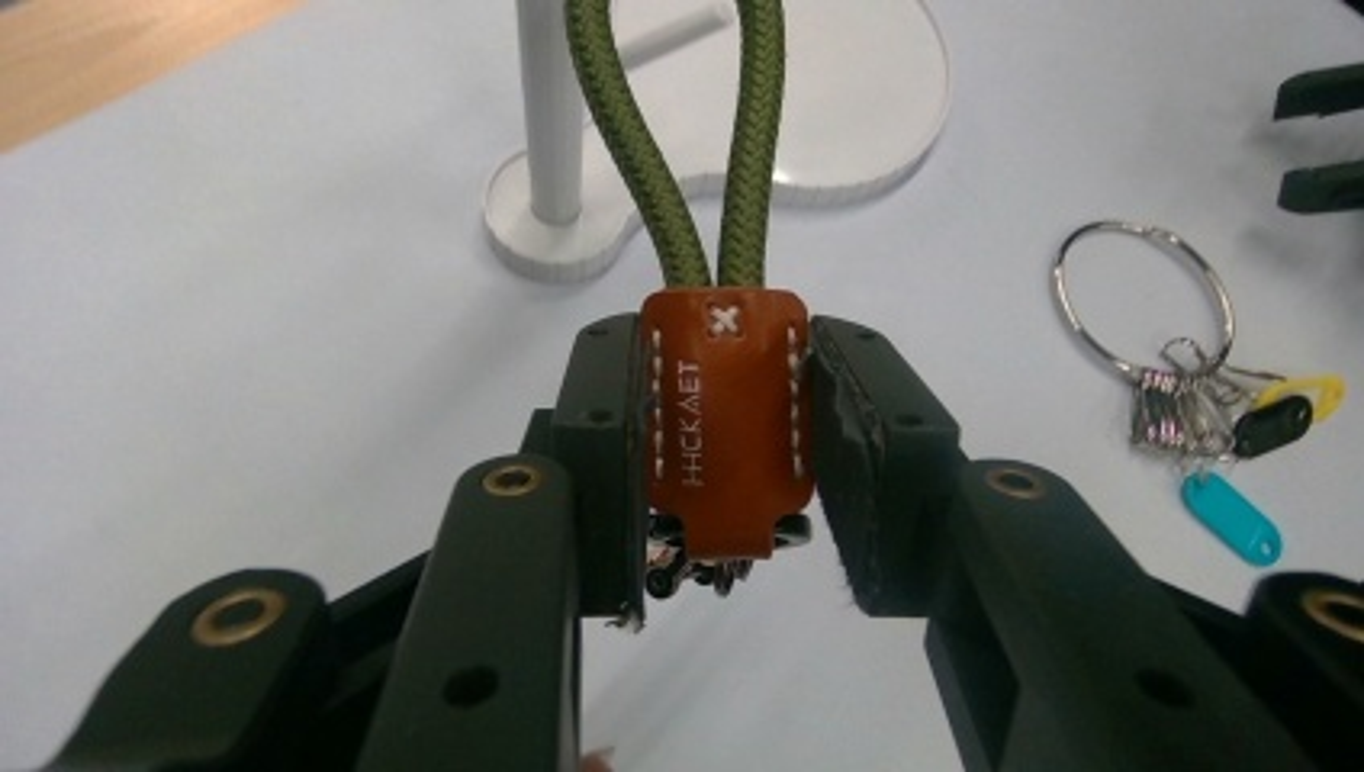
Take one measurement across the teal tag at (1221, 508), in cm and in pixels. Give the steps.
Physical size ≈ 4.8 cm
Endpoints: (1186, 479), (1274, 554)
Size in pixels = sqrt((1274 - 1186)^2 + (554 - 479)^2) = 116 px
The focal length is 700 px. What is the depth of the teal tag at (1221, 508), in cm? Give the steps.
Distance = focal length * physical size / size in pixels = 700 * 4.8 / 116 = 29.0 cm
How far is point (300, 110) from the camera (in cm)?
29.0
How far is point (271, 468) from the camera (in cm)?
24.0
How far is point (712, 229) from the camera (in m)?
0.302
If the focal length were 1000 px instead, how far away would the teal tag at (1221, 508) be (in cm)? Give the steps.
Distance = focal length * physical size / size in pixels = 1000 * 4.8 / 116 = 41.4 cm
